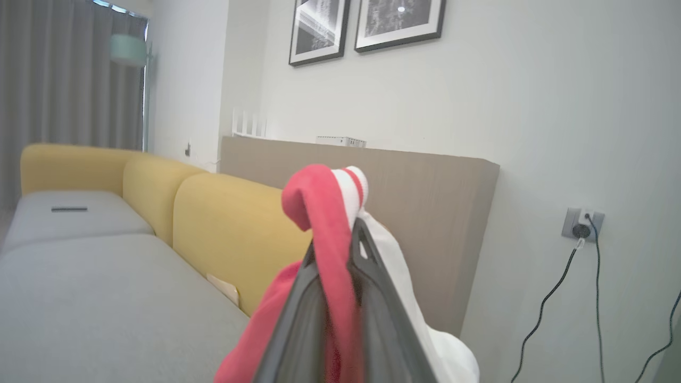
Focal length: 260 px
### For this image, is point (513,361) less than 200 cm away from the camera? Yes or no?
yes

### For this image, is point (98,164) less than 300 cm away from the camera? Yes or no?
yes

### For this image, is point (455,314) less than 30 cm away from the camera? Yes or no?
no

